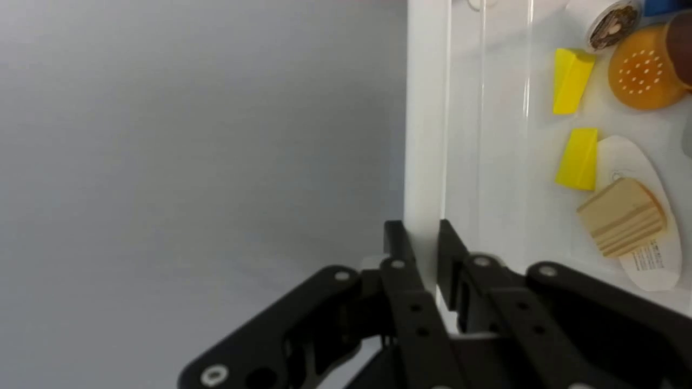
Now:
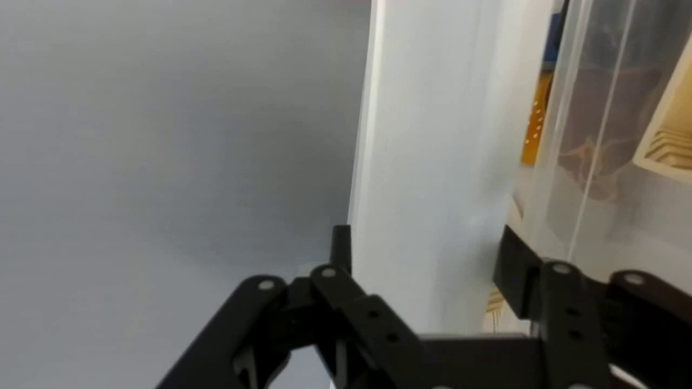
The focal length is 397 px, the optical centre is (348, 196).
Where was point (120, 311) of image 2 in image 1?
hidden
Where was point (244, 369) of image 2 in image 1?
on the gripper
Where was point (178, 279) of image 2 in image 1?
hidden
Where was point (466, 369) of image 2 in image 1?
on the gripper
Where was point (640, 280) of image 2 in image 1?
on the gripper
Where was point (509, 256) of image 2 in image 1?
on the gripper
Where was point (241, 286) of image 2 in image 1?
on the gripper
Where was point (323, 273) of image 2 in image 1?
on the gripper
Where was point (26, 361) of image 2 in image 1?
hidden
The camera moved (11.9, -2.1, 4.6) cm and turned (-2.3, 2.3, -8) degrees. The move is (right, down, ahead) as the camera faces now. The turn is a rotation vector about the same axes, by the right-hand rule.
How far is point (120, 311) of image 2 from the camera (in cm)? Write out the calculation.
Same point in image 1: hidden, so can't triangulate
Estimated depth ~ 43.9 cm
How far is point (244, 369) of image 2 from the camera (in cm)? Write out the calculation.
Same point in image 1: it moves with the camera, so can't triangulate
Estimated depth ~ 9.2 cm
